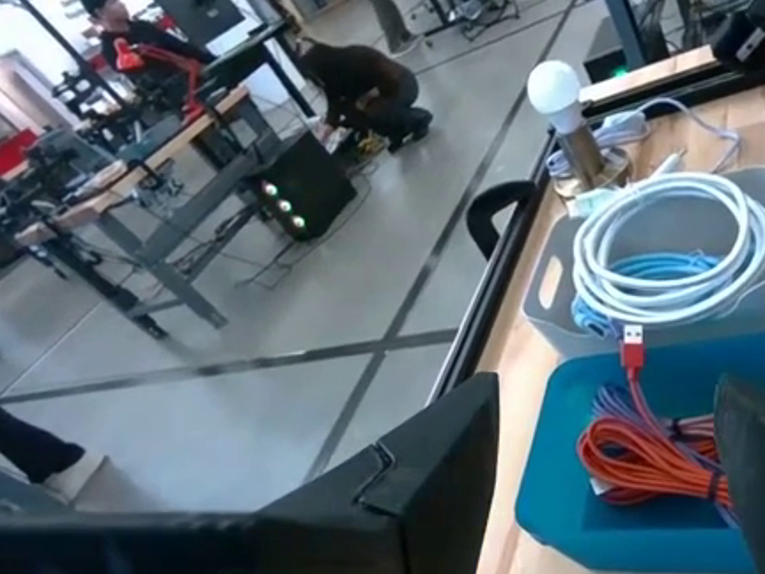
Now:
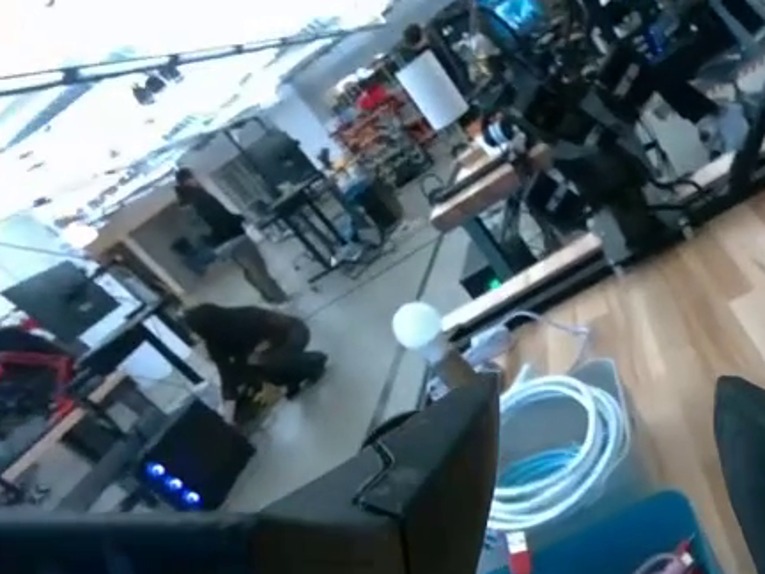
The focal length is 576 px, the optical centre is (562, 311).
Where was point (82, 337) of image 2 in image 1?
[209, 44]
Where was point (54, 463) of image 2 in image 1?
[185, 161]
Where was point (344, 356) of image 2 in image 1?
[448, 121]
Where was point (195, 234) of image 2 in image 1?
out of view
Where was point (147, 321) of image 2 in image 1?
[268, 42]
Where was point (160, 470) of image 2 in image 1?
[273, 190]
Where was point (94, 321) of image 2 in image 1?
[221, 30]
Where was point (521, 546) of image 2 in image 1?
[636, 339]
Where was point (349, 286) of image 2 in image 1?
[464, 47]
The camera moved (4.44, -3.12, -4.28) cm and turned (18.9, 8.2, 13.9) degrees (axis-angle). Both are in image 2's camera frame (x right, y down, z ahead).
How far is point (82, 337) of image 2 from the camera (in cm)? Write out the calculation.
In image 1: (209, 44)
Lens distortion: small
Without the rotation = (209, 44) rotated by (-18.9, -8.2, -13.9) degrees = (81, 336)
Shift in x = 81 - 82 = -1 px, too small to triangulate
Depth: about 374.4 cm
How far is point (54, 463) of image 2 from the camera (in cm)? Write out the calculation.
In image 1: (185, 161)
Lens distortion: too large to triangulate
Depth: about 332.5 cm
